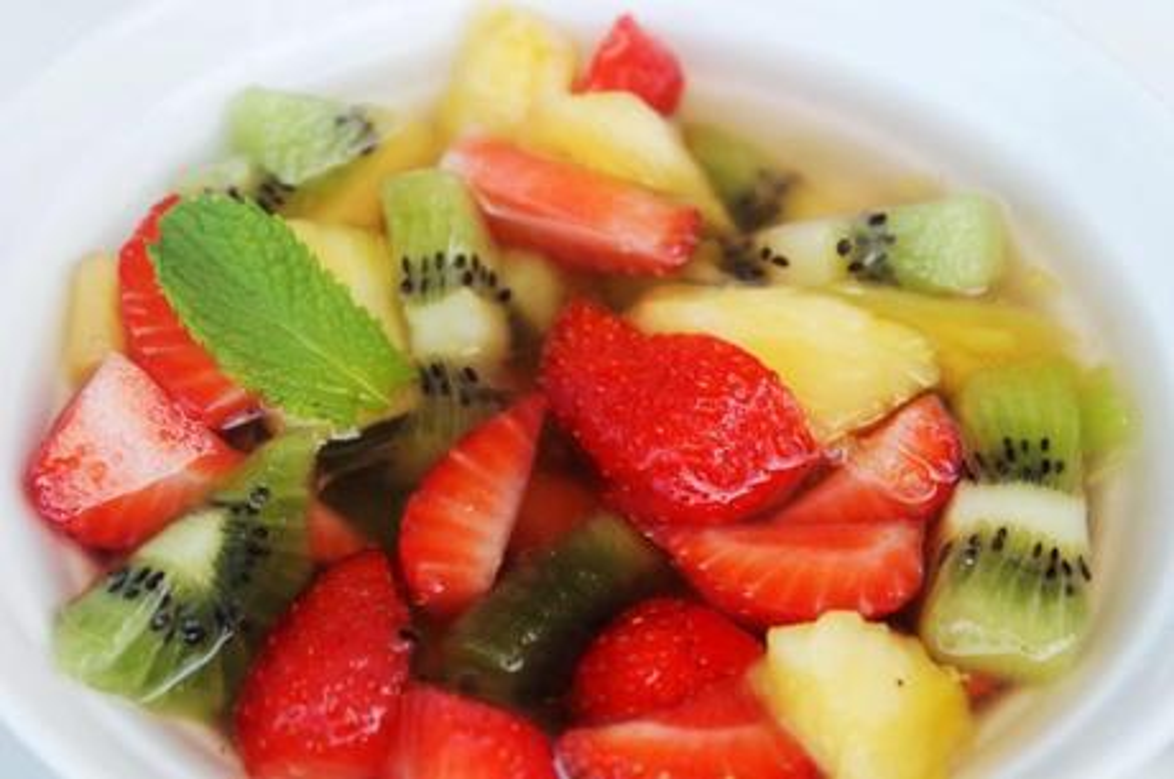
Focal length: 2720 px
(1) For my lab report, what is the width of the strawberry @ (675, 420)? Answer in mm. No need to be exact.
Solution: 22 millimetres
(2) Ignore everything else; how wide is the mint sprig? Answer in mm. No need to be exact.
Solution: 16 millimetres
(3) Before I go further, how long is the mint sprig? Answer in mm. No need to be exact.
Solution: 34 millimetres
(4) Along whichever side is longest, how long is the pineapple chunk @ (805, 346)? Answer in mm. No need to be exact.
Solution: 35 millimetres
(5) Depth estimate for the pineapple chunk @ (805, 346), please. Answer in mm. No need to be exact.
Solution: 321 millimetres
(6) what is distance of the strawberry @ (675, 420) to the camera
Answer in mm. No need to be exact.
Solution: 307 millimetres
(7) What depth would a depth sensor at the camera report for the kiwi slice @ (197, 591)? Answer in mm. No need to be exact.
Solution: 304 millimetres
